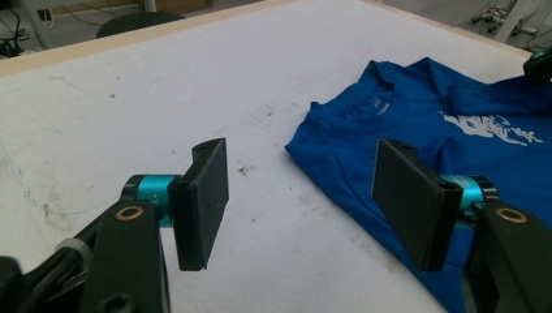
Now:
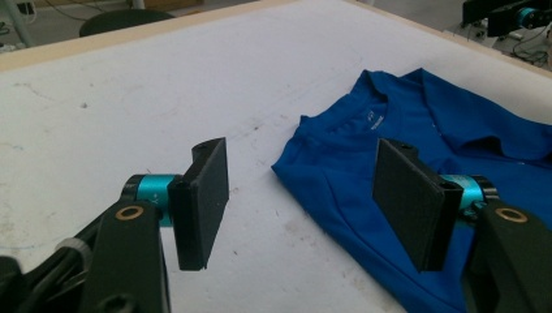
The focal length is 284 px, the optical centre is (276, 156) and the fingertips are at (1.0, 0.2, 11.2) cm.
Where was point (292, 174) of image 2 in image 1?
[304, 153]
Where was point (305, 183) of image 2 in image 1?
[316, 160]
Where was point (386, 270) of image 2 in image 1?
[390, 235]
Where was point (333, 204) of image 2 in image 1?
[342, 178]
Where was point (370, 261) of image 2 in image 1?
[376, 228]
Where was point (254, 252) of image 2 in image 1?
[270, 220]
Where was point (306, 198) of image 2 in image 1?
[317, 174]
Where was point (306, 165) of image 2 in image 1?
[316, 145]
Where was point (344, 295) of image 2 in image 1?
[352, 257]
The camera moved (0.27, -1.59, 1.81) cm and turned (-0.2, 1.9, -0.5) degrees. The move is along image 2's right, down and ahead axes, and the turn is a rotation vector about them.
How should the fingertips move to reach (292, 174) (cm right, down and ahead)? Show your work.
In image 1: (304, 153)
Lens distortion: small
Without the rotation = (304, 153) rotated by (0.2, -1.9, 0.5) degrees = (295, 152)
Shift in y = 152 - 174 = -22 px
Pixels from centre = 152 - 156 = -4 px
Depth = (focal length · move down - pixels from centre · move ahead) / shift = (284 · (-1.59) - (-4) · 1.81) / (-22) = (-451.56 - (-7.24)) / (-22) = -444.32 / (-22) = 20.2 cm
Right of the camera = (x - centre x) · depth / focal length = (292 - 276) · 20.2 / 284 = 1.1 cm
Down from the camera = (y - centre y) · depth / focal length = (174 - 156) · 20.2 / 284 = 1.3 cm
From the fingertips = (right, down, depth) - fingertips = (1.1, 1.3, 20.2) - (1.0, 0.2, 11.2) = (0.1, 1.1, 9.0) cm
Would the fingertips close on that exact spot? no
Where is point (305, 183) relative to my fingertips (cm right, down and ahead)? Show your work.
In image 1: (316, 160)
Lens distortion: small
Without the rotation = (316, 160) rotated by (0.2, -1.9, 0.5) degrees = (306, 159)
Shift in y = 159 - 183 = -24 px
Pixels from centre = 159 - 156 = 3 px
Depth = (focal length · move down - pixels from centre · move ahead) / shift = (284 · (-1.59) - 3 · 1.81) / (-24) = (-451.56 - 5.43) / (-24) = -456.99 / (-24) = 19.0 cm
Right of the camera = (x - centre x) · depth / focal length = (305 - 276) · 19.0 / 284 = 1.9 cm
Down from the camera = (y - centre y) · depth / focal length = (183 - 156) · 19.0 / 284 = 1.8 cm
From the fingertips = (right, down, depth) - fingertips = (1.9, 1.8, 19.0) - (1.0, 0.2, 11.2) = (0.9, 1.6, 7.8) cm
Would the fingertips close on that exact spot? no
